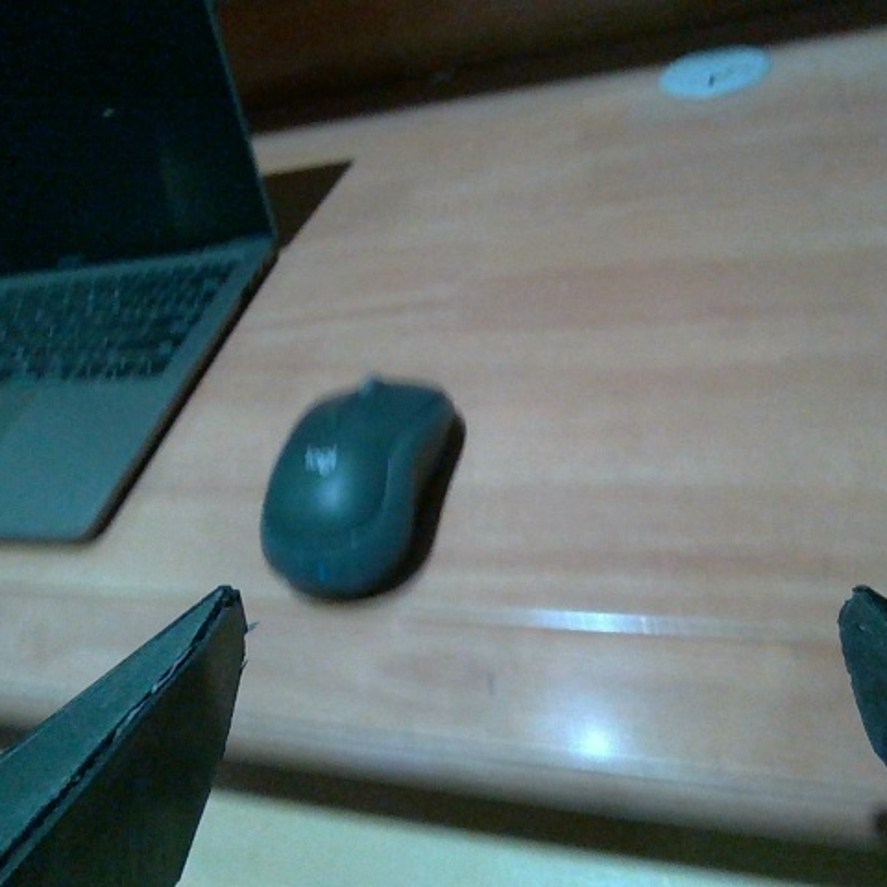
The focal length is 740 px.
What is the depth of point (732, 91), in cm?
46.0
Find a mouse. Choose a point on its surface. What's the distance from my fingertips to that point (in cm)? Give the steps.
Where the fingertips would meet: at (535, 617), depth ≈ 10.0 cm
Mouse: at (355, 486), depth ≈ 23.7 cm
Ahead = object depth - fingertip depth = 23.7 - 10.0 = 13.7 cm
Right of the fingertips ≈ -4.7 cm
Down from the fingertips ≈ -1.1 cm
Total distance = sqrt(ahead^2 + right^2 + down^2) = sqrt(13.7^2 + (-4.7)^2 + (-1.1)^2) = 14.5 cm
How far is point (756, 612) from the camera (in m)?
0.215
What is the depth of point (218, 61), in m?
0.374
